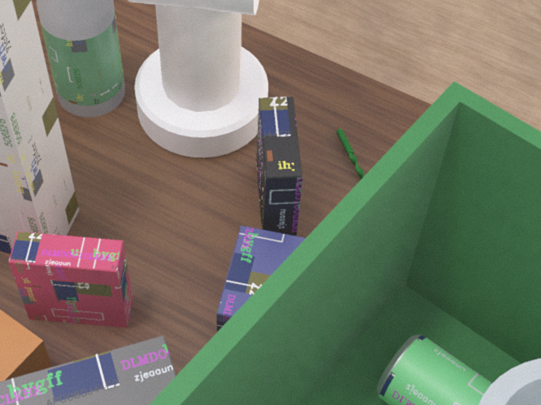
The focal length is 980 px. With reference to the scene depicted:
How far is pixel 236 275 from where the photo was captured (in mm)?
720

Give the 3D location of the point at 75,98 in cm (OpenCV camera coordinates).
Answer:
(-16.3, -8.7, 81.9)

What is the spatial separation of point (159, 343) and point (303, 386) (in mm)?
101

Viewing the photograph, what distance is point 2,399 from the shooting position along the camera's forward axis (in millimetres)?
619

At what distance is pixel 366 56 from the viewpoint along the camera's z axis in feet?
3.88

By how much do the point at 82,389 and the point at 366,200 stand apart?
23.1 cm

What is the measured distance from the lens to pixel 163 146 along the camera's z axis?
0.81 meters

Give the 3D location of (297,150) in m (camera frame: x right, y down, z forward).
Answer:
(0.020, -0.038, 0.716)

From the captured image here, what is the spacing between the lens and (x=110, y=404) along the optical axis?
24.40 inches

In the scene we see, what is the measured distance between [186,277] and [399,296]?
164 millimetres

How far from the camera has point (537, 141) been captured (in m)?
0.56

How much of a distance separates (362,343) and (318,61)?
285mm

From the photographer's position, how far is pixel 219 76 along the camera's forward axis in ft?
2.53

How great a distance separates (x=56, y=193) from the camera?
72.2cm

